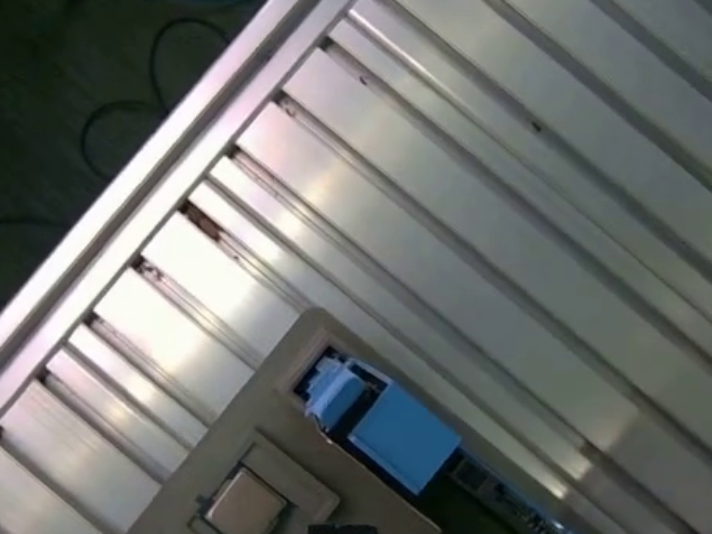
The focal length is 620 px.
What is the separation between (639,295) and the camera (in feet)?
1.173

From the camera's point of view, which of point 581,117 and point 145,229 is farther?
point 581,117

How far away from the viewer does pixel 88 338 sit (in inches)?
12.71

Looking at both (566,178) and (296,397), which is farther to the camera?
(566,178)

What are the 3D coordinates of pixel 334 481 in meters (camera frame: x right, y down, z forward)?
(-0.011, 0.113, 0.317)

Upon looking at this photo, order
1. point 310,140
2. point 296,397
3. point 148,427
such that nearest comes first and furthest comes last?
point 296,397, point 148,427, point 310,140

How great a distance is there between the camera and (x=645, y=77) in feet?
1.220

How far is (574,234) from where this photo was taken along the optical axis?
0.358 m

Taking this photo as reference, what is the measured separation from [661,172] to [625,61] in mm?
66

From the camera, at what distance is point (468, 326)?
0.345 metres

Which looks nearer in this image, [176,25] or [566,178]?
[566,178]

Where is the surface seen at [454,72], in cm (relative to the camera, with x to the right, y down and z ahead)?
(5.4, -10.9, 36.2)

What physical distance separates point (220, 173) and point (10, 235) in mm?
980

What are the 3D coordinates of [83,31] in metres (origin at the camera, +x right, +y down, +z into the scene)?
(-0.526, -0.454, 1.179)

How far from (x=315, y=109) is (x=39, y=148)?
0.998 metres

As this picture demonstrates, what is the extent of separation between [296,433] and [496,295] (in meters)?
0.133

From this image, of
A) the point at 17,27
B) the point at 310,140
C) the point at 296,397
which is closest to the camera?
the point at 296,397

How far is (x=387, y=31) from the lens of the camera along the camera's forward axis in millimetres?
360

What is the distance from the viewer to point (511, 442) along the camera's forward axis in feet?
1.115

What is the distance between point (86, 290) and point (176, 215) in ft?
0.210

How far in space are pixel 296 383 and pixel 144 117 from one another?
3.361ft

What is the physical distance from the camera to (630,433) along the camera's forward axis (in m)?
0.348

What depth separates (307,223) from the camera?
0.344 meters
